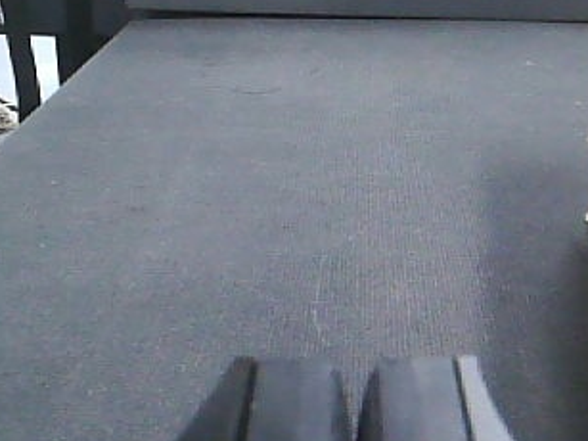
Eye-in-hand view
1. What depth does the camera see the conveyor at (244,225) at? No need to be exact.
The conveyor at (244,225) sits about 54 centimeters away.
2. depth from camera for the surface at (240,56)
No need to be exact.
Around 84 centimeters.
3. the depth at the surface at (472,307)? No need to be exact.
Maybe 46 centimeters.
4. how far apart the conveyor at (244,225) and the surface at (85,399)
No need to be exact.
They're about 17 centimeters apart.
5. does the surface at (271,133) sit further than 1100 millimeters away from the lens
No
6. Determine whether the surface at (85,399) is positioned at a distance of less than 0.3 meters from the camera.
No
